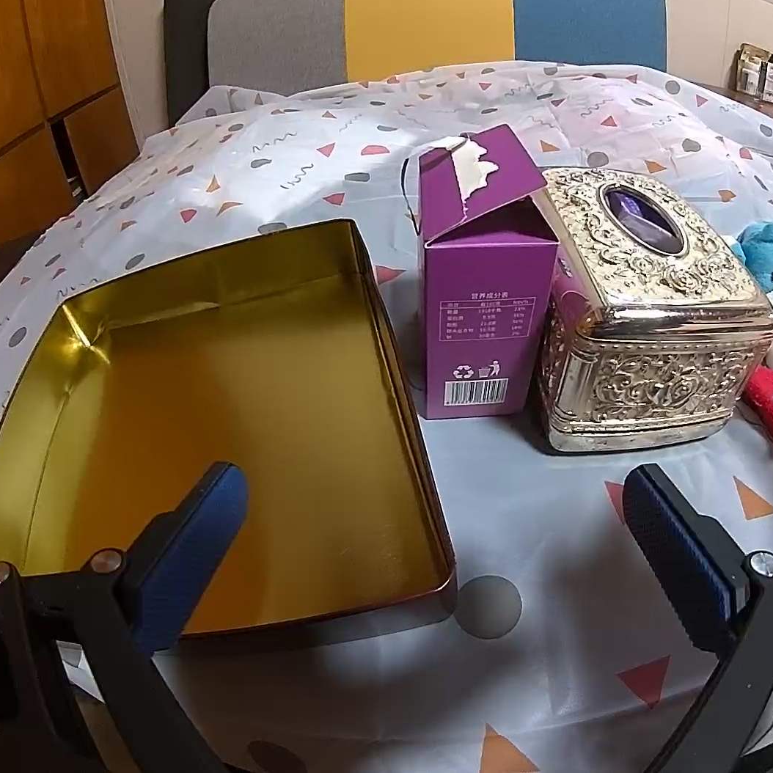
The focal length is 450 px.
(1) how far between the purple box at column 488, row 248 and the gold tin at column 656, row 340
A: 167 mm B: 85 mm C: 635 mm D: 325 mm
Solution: B
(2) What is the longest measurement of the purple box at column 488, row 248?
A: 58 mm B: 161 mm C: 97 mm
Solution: B
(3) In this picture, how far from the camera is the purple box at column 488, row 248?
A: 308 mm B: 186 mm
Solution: B
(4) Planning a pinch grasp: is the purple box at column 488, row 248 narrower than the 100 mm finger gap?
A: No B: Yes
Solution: B
